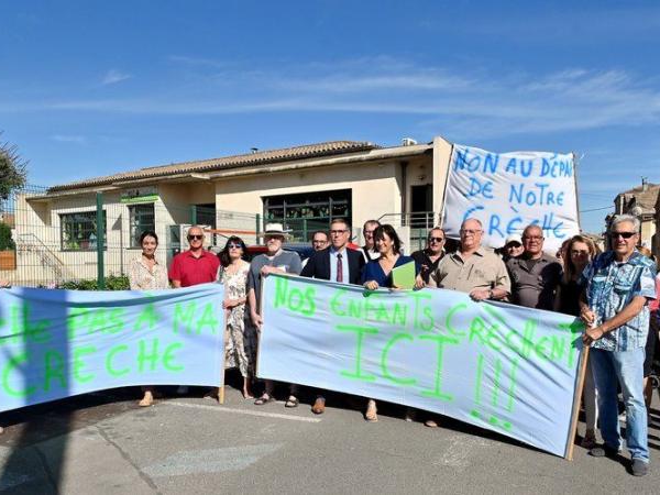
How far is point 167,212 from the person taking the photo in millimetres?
12117

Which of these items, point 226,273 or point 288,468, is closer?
point 288,468

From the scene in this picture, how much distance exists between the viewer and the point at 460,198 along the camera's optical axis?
6031mm

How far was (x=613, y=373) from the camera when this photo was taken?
3.92m

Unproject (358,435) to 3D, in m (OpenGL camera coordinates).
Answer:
(0.23, -1.56, -4.34)

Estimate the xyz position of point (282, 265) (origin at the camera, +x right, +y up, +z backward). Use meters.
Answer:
(-0.50, -0.19, -5.41)

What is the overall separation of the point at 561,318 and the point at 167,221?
33.0 feet

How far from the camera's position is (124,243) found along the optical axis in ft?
34.7

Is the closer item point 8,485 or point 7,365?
point 8,485

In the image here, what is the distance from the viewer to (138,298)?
16.5 ft

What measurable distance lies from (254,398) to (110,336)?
156 cm

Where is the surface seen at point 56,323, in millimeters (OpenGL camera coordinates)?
(-2420, -676, -4583)

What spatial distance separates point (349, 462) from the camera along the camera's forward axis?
12.4ft

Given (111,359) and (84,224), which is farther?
(84,224)

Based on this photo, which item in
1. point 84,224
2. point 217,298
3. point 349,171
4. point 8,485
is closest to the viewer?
point 8,485

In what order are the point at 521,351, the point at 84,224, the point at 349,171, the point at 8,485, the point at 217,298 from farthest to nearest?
the point at 349,171 > the point at 84,224 > the point at 217,298 > the point at 521,351 > the point at 8,485

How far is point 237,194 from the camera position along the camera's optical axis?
20.9m

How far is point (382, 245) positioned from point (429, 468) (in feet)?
6.57

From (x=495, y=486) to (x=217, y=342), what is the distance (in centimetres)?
293

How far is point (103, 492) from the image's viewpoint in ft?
10.8

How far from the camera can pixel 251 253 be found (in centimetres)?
952

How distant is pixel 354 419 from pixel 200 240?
2.56m

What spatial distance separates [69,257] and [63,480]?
6034 mm
